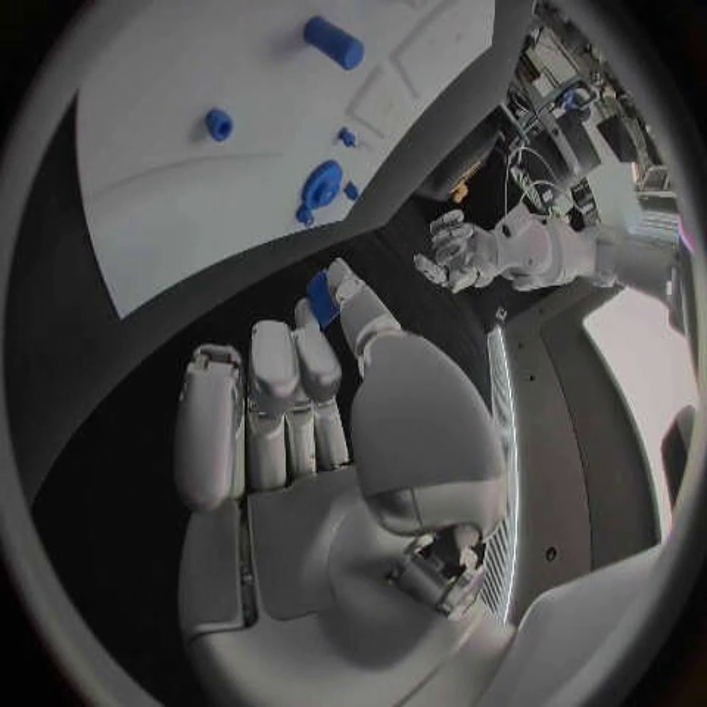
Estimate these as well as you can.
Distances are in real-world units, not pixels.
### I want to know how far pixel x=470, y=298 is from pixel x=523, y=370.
104.7 cm

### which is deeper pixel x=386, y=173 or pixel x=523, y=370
Pixel x=523, y=370

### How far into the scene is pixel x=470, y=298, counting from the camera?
229.5 cm

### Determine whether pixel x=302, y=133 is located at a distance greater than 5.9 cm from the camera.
Yes

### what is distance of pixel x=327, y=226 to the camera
36.7 cm

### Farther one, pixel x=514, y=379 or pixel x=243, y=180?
Pixel x=514, y=379

